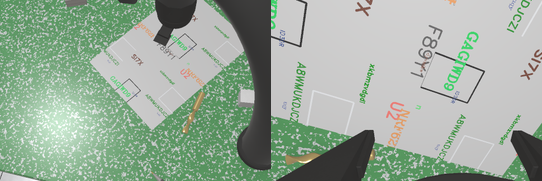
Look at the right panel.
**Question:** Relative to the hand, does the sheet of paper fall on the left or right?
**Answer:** left

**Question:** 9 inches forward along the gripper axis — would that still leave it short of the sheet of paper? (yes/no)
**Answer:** no

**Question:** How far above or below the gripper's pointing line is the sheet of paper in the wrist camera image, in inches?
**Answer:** up by 0.7

